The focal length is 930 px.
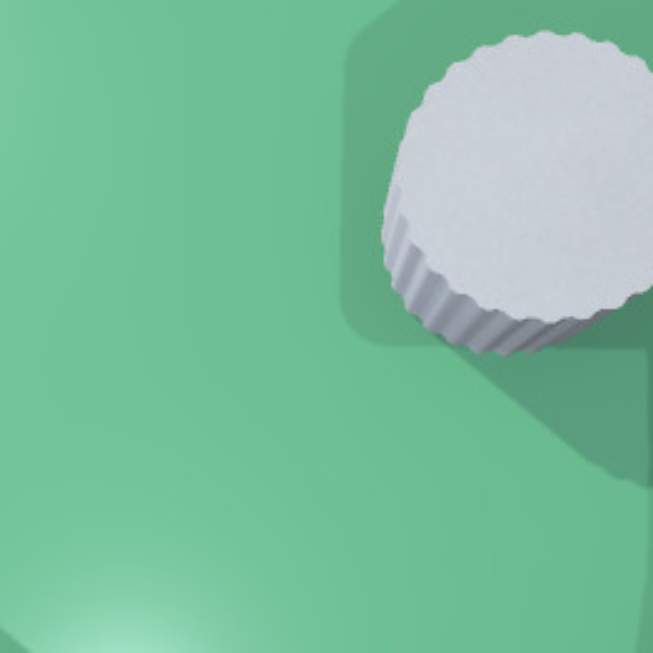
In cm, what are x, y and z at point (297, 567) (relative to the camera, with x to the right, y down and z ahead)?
(-0.4, 3.4, 12.8)

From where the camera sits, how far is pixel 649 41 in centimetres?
14.2

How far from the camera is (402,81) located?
141mm

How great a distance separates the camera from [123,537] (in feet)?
0.420

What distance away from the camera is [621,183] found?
0.368ft

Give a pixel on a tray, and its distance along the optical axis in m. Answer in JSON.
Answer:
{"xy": [173, 380], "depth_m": 0.132}

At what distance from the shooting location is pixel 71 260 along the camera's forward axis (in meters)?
0.135

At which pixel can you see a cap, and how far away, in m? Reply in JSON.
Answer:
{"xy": [539, 193], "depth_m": 0.112}

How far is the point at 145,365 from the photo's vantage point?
133 millimetres

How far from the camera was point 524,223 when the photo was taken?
111 millimetres

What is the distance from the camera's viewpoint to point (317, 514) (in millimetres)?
129
